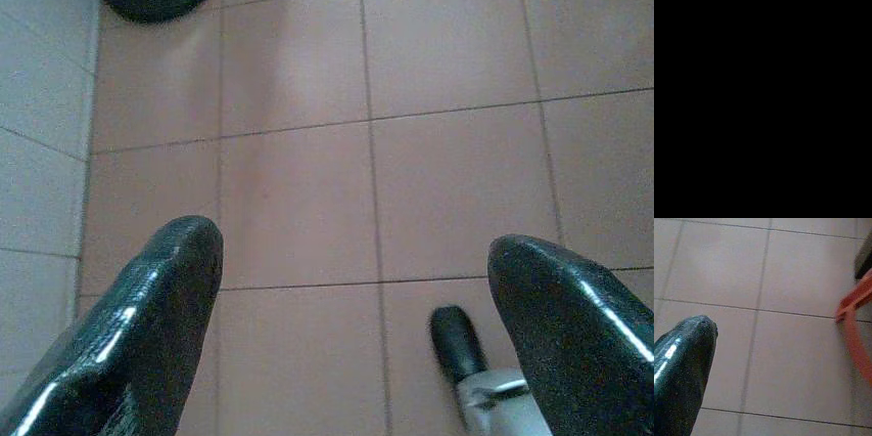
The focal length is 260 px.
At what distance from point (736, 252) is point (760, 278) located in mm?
127

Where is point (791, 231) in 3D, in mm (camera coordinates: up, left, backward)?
(336, -98, -886)

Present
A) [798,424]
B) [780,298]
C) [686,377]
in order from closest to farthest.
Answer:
[686,377], [798,424], [780,298]

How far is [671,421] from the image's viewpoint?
2.67 inches

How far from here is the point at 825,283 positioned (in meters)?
0.83

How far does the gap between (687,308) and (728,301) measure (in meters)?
0.13

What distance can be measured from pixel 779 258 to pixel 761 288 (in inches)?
5.09

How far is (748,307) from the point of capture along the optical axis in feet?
2.64

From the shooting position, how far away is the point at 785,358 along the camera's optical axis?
0.75m

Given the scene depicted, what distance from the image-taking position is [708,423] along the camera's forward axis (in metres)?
0.68

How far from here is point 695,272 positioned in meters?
0.85

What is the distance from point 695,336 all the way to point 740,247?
0.84 metres

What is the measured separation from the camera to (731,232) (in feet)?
2.92

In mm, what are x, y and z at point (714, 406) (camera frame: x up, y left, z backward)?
(-212, 129, -697)

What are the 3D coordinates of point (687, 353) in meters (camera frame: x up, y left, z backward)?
(-0.008, 0.022, -0.074)

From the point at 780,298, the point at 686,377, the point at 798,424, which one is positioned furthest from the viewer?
the point at 780,298

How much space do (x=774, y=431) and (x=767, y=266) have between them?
19.90 inches

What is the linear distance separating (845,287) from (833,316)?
0.362 feet

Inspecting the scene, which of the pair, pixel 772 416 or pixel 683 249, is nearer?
pixel 772 416

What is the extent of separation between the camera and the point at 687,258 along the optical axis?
0.86m

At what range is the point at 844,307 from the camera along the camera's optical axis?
2.369ft

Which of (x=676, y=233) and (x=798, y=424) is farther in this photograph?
(x=676, y=233)

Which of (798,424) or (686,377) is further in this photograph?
(798,424)
